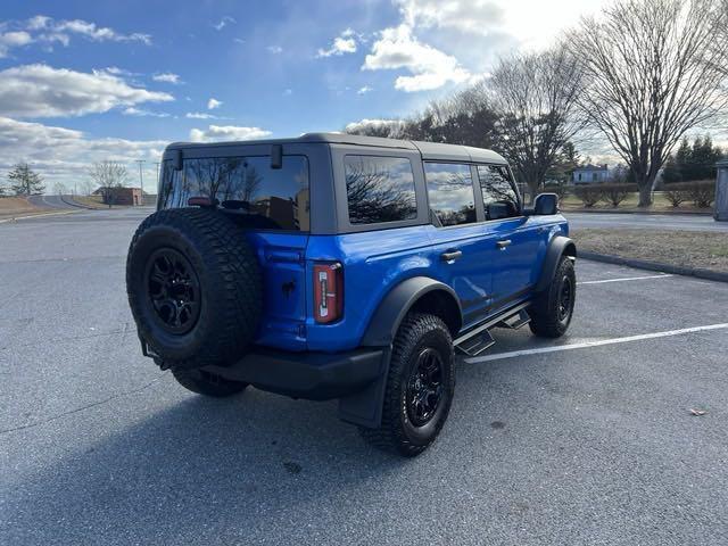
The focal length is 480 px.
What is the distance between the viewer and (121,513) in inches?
95.7

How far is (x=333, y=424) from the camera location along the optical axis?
11.1 feet

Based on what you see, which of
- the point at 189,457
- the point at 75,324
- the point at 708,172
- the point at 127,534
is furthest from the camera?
the point at 708,172

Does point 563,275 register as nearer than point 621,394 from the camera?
No

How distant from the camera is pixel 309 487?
266cm

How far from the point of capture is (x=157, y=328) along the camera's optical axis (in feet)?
9.28

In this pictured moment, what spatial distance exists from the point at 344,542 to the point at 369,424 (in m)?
0.60

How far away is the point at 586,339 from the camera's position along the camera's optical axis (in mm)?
5113

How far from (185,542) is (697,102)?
32.9 m

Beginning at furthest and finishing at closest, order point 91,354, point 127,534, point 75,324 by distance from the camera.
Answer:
point 75,324 → point 91,354 → point 127,534

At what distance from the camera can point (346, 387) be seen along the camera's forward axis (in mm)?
2566

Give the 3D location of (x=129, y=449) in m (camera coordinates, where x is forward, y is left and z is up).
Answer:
(3.04, 1.49, -1.12)

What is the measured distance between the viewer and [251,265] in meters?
2.59

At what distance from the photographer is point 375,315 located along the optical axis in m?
2.71

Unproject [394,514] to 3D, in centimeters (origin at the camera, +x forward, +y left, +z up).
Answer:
(242, -15, -123)

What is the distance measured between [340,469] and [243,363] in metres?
0.86

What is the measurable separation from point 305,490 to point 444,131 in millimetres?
39052

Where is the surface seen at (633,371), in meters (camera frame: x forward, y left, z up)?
(4.20, -2.36, -0.86)

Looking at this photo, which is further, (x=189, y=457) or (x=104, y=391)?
(x=104, y=391)

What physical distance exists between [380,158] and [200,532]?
7.47 feet

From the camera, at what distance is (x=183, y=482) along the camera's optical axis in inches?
106

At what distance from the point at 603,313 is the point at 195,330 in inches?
210

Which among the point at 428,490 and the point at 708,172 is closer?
the point at 428,490
